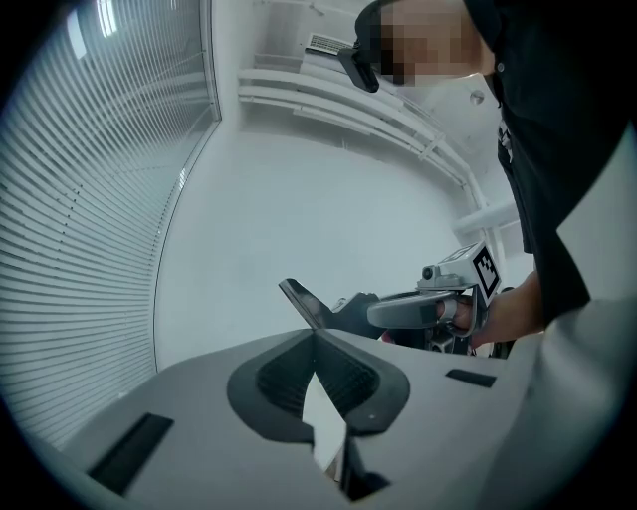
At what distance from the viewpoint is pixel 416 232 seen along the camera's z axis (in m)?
1.43

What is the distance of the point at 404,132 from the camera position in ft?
4.25

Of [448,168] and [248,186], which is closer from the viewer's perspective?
[248,186]

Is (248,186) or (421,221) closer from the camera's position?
(248,186)

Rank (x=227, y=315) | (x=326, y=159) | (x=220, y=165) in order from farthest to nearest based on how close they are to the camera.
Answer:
(x=326, y=159) > (x=220, y=165) > (x=227, y=315)

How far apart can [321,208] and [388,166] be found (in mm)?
1208

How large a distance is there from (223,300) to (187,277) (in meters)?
0.24

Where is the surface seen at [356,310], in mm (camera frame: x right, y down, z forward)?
(48, 69, 176)

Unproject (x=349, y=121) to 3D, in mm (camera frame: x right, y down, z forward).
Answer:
(323, -1361, 1212)

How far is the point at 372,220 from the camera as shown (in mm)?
1275

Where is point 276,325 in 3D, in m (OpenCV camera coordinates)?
(-0.228, 0.385, 0.759)

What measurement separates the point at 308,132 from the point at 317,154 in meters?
0.38

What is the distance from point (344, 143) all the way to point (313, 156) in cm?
53.4

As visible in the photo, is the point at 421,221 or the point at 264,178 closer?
the point at 264,178

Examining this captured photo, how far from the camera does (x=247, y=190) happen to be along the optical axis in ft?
3.25

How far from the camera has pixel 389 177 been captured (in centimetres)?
154.8

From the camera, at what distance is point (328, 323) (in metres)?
0.16

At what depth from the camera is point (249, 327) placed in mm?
711

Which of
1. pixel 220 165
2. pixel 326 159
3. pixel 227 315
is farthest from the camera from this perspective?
pixel 326 159

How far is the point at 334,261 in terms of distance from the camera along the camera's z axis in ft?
3.50

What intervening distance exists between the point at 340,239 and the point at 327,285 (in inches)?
14.41

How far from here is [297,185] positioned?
3.755ft

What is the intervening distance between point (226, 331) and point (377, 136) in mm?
2753
